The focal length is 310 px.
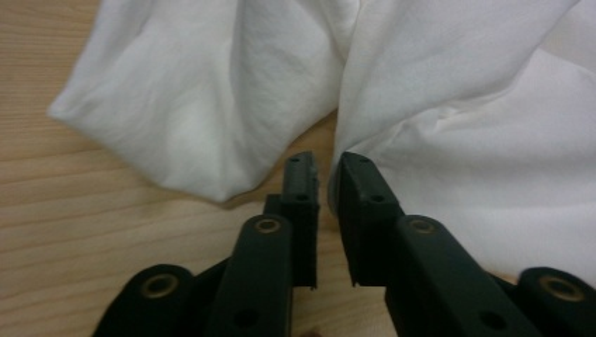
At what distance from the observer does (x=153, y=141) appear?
3.82 inches

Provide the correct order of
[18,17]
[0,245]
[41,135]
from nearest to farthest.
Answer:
[0,245] < [41,135] < [18,17]

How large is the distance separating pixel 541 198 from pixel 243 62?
14.3cm

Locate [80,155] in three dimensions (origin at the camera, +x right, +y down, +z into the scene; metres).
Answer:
(-0.097, -0.006, 0.136)

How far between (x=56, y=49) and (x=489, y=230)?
0.757 feet

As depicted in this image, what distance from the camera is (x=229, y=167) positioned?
0.374ft

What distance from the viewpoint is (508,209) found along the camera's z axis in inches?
5.21

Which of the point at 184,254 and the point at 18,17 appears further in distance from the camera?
the point at 18,17

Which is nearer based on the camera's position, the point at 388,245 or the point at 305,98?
the point at 388,245

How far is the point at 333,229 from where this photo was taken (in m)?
0.122

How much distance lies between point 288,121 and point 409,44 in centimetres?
5.6

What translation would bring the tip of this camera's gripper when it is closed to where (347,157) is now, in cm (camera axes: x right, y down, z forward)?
(0.7, -1.1, -1.1)

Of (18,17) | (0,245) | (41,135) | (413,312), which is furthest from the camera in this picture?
(18,17)

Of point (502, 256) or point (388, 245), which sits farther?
point (502, 256)

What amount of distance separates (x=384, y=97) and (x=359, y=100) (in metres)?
0.011

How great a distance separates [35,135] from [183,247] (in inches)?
3.53

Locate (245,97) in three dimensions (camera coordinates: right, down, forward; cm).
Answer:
(-2.0, -2.6, 11.3)

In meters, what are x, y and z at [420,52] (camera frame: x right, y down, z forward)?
(0.049, -0.046, 0.121)

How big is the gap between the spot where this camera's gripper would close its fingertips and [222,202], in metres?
0.041

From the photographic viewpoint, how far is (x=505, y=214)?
13.1 cm

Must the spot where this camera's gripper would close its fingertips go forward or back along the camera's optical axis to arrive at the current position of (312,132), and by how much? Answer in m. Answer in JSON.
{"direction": "forward", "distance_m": 0.036}

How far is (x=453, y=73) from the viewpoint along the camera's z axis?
128mm

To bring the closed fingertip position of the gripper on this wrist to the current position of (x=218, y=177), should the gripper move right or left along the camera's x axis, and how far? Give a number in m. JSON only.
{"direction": "left", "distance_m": 0.039}

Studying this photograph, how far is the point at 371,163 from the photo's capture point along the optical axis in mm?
97

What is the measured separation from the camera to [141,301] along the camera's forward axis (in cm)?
5.5

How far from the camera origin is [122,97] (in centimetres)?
9.4

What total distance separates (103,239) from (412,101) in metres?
0.134
